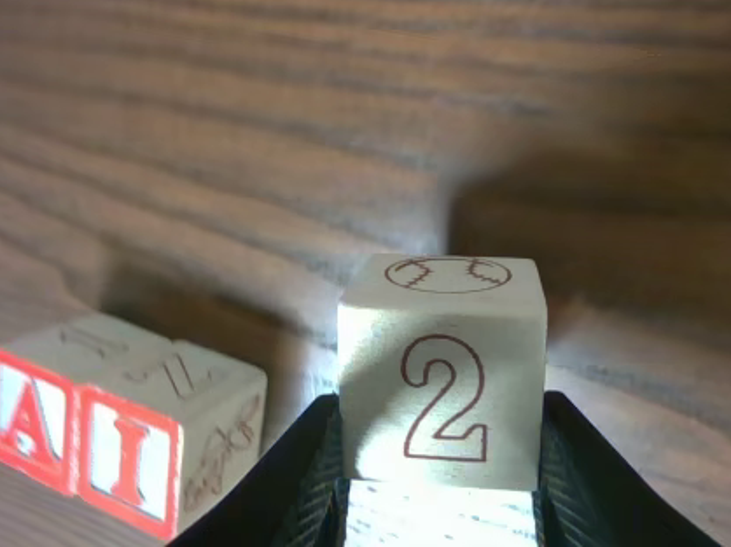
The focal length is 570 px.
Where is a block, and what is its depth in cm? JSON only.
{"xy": [443, 313], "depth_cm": 8.5}
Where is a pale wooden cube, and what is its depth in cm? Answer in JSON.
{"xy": [39, 366], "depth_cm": 13.2}
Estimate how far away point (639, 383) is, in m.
0.12
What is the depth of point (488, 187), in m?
0.12
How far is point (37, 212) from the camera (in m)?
0.17
